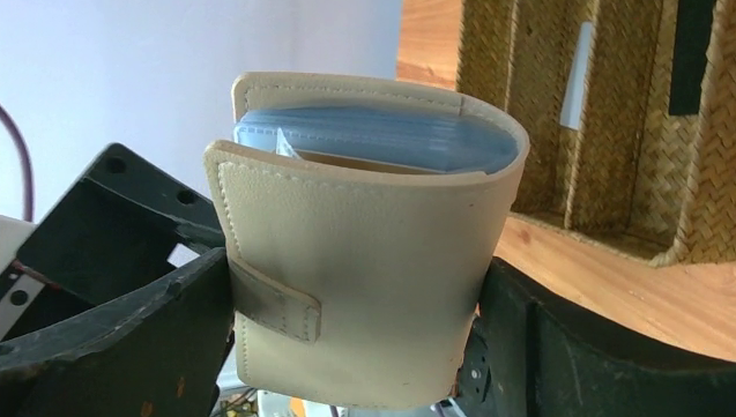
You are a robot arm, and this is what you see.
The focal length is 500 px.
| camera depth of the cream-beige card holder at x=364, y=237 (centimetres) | 10.7 |
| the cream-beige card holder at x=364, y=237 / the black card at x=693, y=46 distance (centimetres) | 31.7 |
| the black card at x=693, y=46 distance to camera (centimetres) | 31.4 |
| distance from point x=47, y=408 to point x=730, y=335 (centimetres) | 36.3 |
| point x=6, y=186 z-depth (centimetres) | 66.6 |
